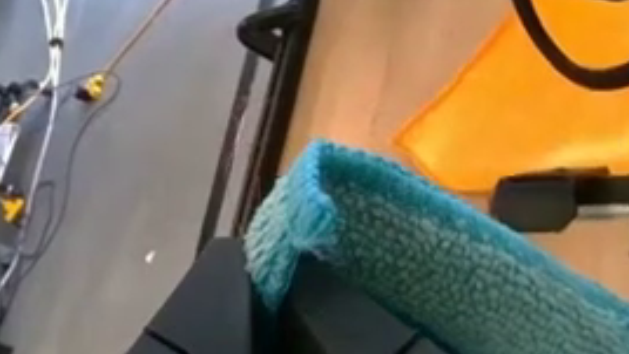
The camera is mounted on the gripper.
### Camera distance of pixel [240, 5], in m? Return JSON.
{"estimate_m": 2.535}

### Camera distance of pixel [519, 120], in m? Return JSON.
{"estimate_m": 0.504}

### Camera distance of pixel [95, 348], in m? Return JSON.
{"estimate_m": 2.370}

### Camera distance of pixel [449, 113], in m? Return JSON.
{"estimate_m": 0.547}

